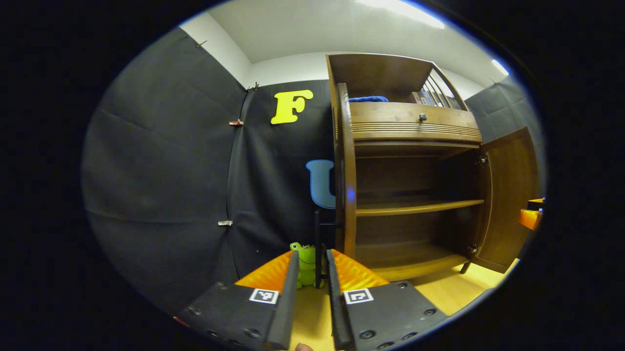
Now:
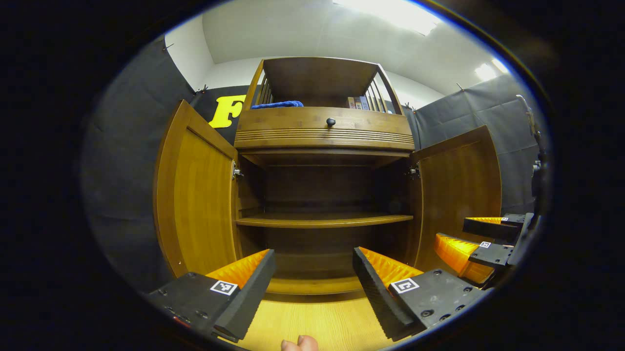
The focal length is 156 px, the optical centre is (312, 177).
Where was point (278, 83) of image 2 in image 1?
[344, 78]
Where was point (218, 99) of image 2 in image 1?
[277, 95]
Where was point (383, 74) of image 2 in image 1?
[439, 71]
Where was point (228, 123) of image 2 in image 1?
[294, 118]
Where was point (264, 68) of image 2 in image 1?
[330, 63]
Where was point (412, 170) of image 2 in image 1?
[482, 160]
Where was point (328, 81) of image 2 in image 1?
[391, 76]
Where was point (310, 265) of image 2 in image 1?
[389, 254]
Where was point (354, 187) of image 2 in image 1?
[426, 177]
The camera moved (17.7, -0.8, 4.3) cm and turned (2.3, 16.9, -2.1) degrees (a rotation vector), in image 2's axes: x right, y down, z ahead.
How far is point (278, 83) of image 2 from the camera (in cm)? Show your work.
Same point in image 1: (344, 78)
Lens distortion: too large to triangulate
Depth by eye ≈ 72.7 cm
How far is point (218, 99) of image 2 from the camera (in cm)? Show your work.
Same point in image 1: (277, 95)
Lens distortion: too large to triangulate
Depth by eye ≈ 90.1 cm
